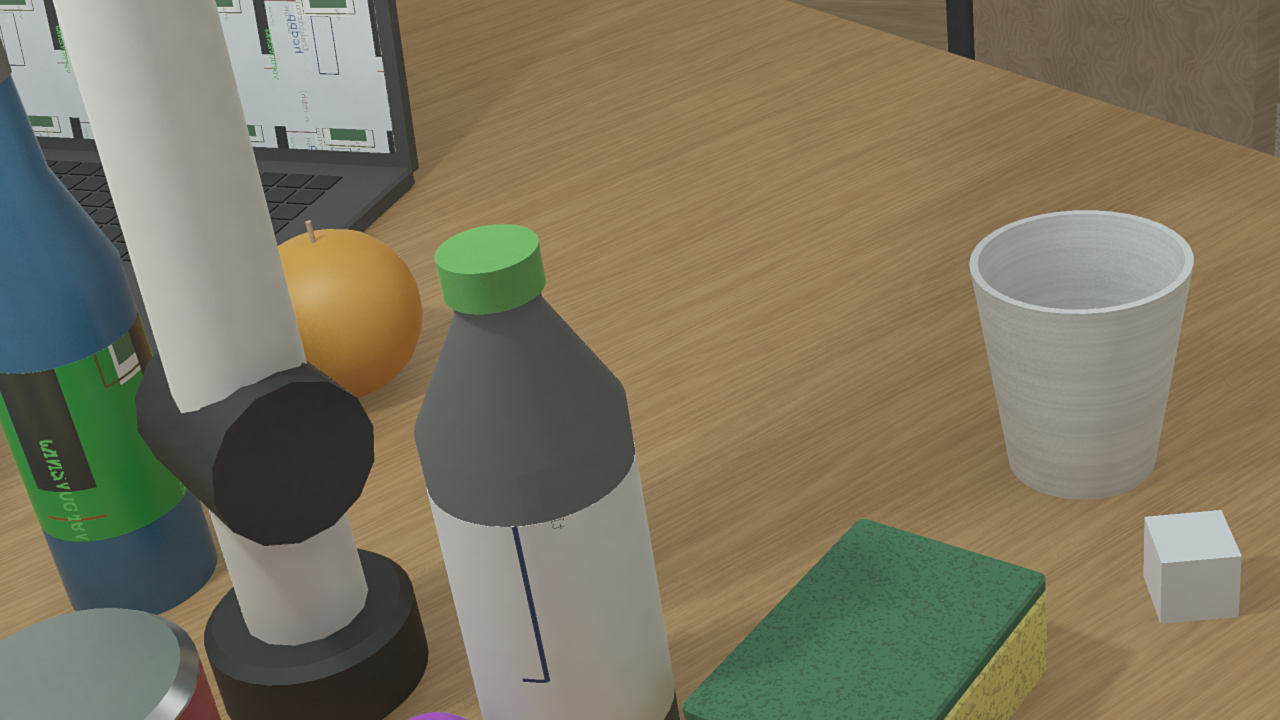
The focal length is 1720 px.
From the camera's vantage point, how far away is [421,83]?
113.5cm

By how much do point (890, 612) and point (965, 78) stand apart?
0.540 m

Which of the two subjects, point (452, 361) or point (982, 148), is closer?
point (452, 361)

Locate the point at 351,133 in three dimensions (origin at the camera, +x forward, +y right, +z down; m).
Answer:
(0.992, -0.166, -0.131)

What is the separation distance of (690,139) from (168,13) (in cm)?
54.1

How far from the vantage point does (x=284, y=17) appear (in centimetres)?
97.9

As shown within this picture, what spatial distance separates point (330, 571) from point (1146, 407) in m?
0.300

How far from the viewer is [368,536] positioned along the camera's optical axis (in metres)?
0.698

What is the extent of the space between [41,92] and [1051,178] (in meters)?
0.619

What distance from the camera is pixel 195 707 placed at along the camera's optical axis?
46.3 cm

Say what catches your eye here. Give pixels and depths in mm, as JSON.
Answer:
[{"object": "block", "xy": [1192, 566], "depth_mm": 576}, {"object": "cup", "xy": [1081, 361], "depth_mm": 613}]

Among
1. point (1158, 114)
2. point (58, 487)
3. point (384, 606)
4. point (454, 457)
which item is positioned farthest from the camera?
point (1158, 114)

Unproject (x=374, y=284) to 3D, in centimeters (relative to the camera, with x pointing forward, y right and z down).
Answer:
(75.6, -11.7, -3.3)

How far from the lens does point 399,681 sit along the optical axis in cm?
59.7

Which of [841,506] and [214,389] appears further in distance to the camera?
[841,506]

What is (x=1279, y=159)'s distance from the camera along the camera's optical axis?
87.3cm

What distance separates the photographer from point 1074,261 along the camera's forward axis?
0.671m

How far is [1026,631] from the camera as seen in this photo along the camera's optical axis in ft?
1.810
